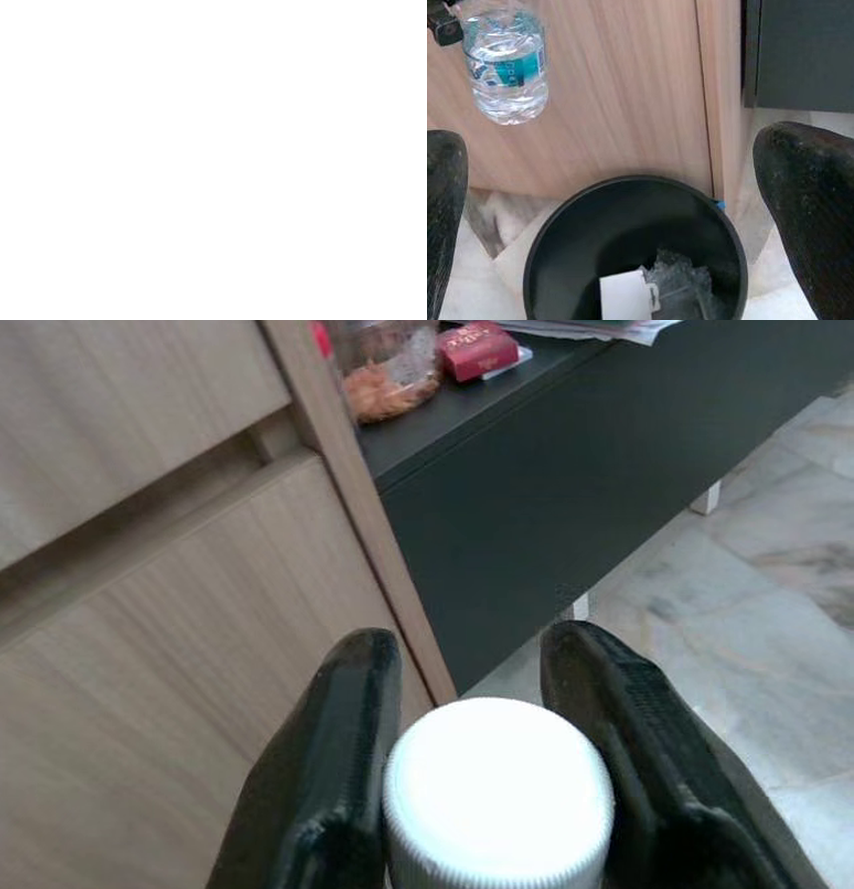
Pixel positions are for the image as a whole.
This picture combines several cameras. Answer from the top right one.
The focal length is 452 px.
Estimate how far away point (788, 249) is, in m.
0.092
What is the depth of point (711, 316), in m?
0.627
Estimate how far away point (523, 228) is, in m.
0.920
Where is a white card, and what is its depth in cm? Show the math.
Pixel: (627, 302)
Edges: (601, 309), (651, 299)
Apparent span = sqrt((651 - 601)**2 + (309 - 299)**2) = 51 px
True span ~ 7.5 cm
Depth = focal length * true span / apparent span = 452 * 7.5 / 51 = 66.5 cm
